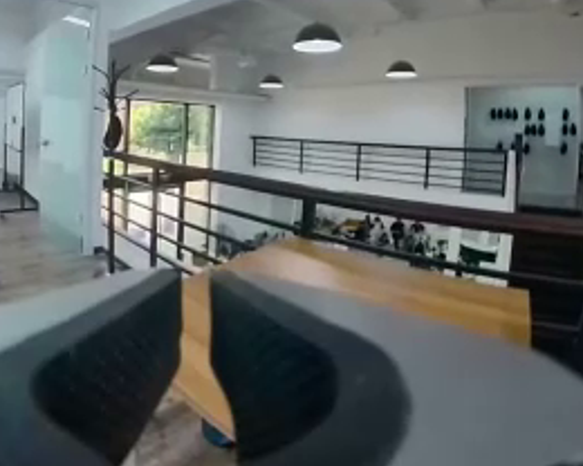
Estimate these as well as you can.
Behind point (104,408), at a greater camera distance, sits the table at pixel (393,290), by 1.17 metres.
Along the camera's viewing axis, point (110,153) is 2.30 metres out.
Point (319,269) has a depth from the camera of 1.36 metres.
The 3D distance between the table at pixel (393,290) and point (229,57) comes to 5.70 metres.
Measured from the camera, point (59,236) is 3.00 metres away.
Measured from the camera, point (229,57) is 5.60 metres away.
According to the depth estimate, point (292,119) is 7.36 metres from the camera.
